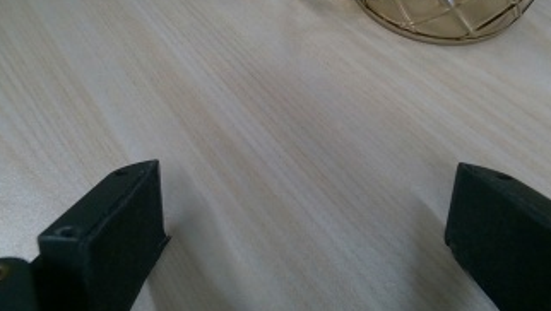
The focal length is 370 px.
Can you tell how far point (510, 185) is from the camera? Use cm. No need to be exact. It's roughly 8 centimetres from the lens.
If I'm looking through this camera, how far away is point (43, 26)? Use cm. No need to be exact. Approximately 14 centimetres.
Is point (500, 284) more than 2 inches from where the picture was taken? Yes
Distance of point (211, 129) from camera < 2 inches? No
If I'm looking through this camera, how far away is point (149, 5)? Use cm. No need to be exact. I'd say 15 centimetres.
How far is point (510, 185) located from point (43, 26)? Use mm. 165 millimetres
